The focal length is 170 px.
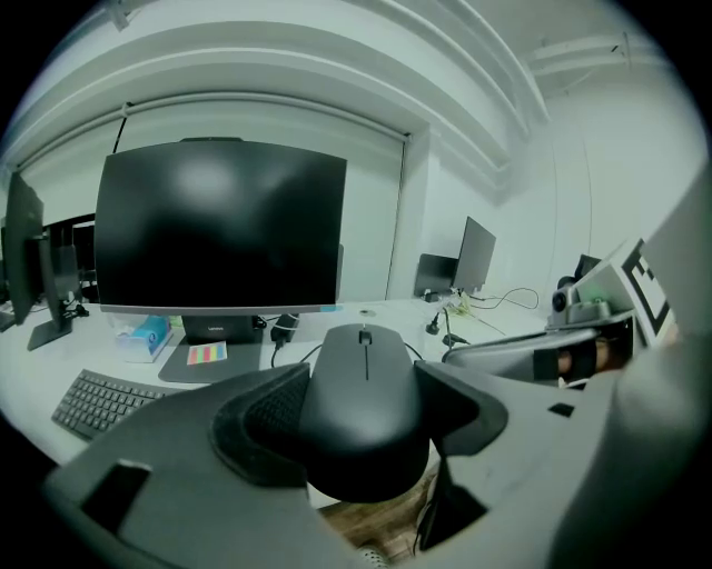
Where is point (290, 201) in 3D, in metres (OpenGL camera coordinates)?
(-0.121, 0.146, -0.273)

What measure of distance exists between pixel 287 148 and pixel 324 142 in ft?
2.268

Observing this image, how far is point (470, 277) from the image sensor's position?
87.8cm

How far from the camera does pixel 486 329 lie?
570mm

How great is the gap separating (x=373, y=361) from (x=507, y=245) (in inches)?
67.99

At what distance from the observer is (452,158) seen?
0.859m

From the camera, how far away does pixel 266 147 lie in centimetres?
23.0

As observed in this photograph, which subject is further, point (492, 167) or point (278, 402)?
point (492, 167)

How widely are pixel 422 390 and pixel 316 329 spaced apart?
1.446 feet

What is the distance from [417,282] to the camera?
0.861m

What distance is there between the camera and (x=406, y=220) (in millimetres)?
952

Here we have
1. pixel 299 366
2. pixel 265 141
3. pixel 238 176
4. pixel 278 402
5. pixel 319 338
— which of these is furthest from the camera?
pixel 265 141

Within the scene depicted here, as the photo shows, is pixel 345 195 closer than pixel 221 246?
No

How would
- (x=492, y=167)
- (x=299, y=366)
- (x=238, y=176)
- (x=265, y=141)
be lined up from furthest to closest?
(x=492, y=167) > (x=265, y=141) > (x=238, y=176) > (x=299, y=366)

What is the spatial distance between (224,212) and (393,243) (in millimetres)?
946

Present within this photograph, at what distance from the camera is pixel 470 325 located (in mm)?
607

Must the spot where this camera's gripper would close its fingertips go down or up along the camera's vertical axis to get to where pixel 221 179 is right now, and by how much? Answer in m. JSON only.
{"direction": "up", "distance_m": 0.230}

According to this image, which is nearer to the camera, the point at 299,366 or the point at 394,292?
the point at 299,366

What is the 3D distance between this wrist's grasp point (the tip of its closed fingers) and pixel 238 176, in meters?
0.338

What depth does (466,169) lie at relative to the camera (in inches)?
36.90

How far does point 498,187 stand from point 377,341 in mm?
1888

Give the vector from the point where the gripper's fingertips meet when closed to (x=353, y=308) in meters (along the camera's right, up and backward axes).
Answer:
(-0.028, -0.052, -0.569)

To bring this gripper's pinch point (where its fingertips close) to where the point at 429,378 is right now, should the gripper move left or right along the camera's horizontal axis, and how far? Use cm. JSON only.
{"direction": "right", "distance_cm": 2.9}

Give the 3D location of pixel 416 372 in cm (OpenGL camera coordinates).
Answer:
(3.5, -5.4, -9.0)

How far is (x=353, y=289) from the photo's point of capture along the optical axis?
1.017m

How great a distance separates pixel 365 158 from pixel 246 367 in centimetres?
108.2

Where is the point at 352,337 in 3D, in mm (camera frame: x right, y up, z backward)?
(-4, -37, -110)
